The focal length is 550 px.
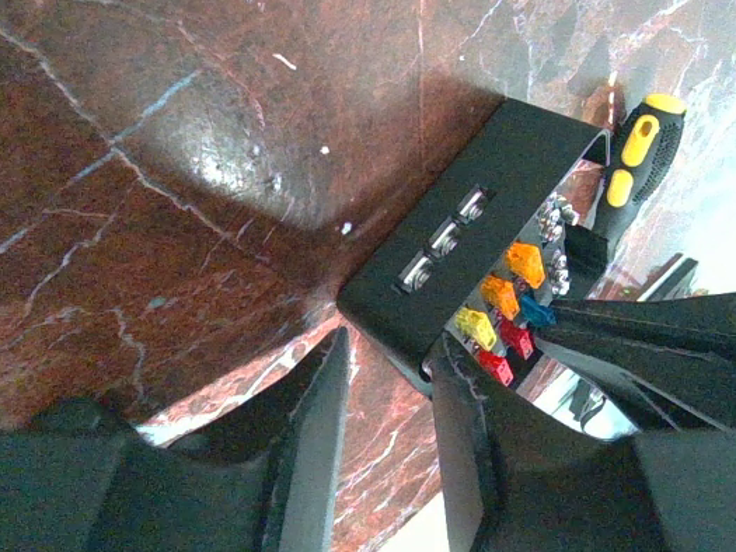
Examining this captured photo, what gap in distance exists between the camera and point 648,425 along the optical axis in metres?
0.172

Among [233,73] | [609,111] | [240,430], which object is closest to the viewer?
[240,430]

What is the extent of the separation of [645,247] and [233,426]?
0.365 meters

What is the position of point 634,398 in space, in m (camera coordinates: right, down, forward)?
(0.083, 0.038, 0.167)

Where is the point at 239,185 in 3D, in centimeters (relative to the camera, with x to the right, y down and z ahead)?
(-2.7, -1.9, 11.5)

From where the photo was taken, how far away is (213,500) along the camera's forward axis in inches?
1.92

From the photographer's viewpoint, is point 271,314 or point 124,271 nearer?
point 124,271

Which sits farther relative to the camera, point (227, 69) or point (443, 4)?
point (443, 4)

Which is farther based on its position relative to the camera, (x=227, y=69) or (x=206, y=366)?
(x=206, y=366)

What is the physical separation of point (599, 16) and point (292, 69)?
129 millimetres

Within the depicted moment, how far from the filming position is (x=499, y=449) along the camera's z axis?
0.069 m

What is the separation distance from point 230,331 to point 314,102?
0.057 metres

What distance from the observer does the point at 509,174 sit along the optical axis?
15.1 cm

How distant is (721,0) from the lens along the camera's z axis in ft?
0.836

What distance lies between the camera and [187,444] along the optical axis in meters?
0.074

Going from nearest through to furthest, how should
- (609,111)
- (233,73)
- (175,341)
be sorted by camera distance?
1. (233,73)
2. (175,341)
3. (609,111)

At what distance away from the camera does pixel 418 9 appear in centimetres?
12.5

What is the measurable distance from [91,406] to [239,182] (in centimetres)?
5.2

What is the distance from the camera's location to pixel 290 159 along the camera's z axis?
121 millimetres

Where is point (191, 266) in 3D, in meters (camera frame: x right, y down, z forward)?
(-0.037, -0.002, 0.116)

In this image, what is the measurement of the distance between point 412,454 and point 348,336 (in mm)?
112

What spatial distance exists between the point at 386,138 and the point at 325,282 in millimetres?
41

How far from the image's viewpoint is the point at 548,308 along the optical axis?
0.189 m
